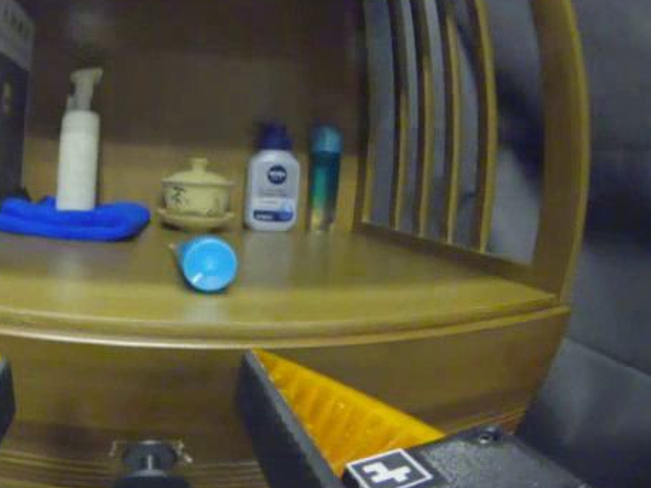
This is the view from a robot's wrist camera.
- measured distance the white pump bottle at (79,142) to the closed drawer at (130,423): 36.2cm
- the small lidded ceramic cup at (197,195) distance from viewpoint: 45.5cm
- farther target (the closed drawer at (130,423), the white pump bottle at (79,142)): The white pump bottle
